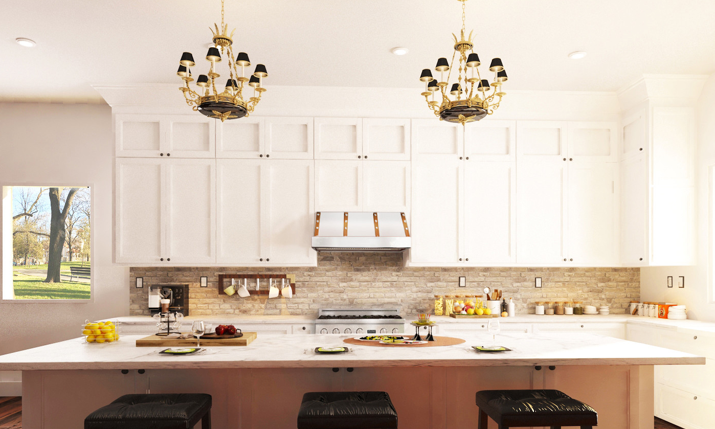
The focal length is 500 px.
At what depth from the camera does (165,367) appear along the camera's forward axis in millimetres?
2439

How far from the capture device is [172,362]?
8.13ft

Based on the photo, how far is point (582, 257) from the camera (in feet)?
15.9

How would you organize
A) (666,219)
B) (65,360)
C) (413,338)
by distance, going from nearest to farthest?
1. (65,360)
2. (413,338)
3. (666,219)

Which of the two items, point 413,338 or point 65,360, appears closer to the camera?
point 65,360

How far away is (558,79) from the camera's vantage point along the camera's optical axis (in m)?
4.50

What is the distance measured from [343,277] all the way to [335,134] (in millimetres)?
1463

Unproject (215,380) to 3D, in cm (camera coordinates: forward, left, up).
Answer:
(280, 80, -93)

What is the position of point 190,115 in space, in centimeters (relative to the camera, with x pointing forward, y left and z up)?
(475, 159, 94)

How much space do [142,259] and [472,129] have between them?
3.38 metres

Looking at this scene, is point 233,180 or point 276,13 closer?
point 276,13

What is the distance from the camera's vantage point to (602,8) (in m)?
3.18

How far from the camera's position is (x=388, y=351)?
2702mm

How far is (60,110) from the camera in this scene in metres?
5.21

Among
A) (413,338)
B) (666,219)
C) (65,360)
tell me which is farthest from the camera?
(666,219)

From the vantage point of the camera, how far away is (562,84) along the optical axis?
4.65 metres

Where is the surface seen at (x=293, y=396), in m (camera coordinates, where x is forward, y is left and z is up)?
(2.79, 0.36, -1.02)

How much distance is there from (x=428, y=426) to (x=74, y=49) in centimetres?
370

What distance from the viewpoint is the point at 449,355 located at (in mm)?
2618

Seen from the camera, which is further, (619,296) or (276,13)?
(619,296)

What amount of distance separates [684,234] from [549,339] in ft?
7.51

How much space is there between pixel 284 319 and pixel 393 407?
251cm

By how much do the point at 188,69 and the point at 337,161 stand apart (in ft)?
7.38
